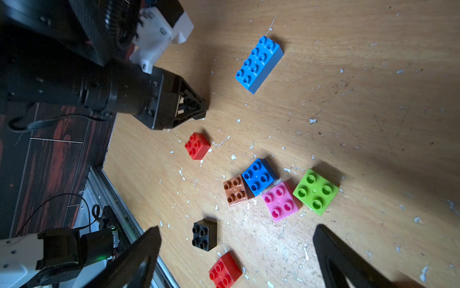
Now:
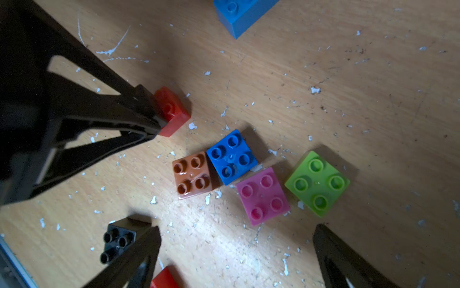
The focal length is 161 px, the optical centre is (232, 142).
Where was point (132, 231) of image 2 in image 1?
[206, 227]
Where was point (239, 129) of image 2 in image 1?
[262, 156]
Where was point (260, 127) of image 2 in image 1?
[276, 153]
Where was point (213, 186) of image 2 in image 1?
[248, 197]
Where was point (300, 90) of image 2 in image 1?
[301, 123]
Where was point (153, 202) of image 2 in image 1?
[216, 209]
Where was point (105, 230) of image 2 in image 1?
[192, 226]
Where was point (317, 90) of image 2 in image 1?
[314, 120]
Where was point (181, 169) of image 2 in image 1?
[228, 187]
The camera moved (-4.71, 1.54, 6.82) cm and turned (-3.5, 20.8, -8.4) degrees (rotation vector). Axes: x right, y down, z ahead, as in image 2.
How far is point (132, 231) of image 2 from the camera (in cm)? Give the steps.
In image 1: (206, 227)
Lens distortion: small, but non-square pixels can throw off triangulation
Estimated depth ≈ 14.1 cm
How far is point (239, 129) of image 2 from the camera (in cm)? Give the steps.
In image 1: (262, 156)
Lens distortion: small
Without the rotation = (262, 156) rotated by (3.5, -20.8, 8.4) degrees = (201, 146)
Shift in x = 201 − 239 = -38 px
Pixels from centre = 201 − 232 = -31 px
Depth = (focal length × move right − pixels from centre × move ahead) / shift = (161 × (-4.71) − (-31) × 6.82) / (-38) = (-758.31 − (-211.42)) / (-38) = -546.89 / (-38) = 14.4 cm
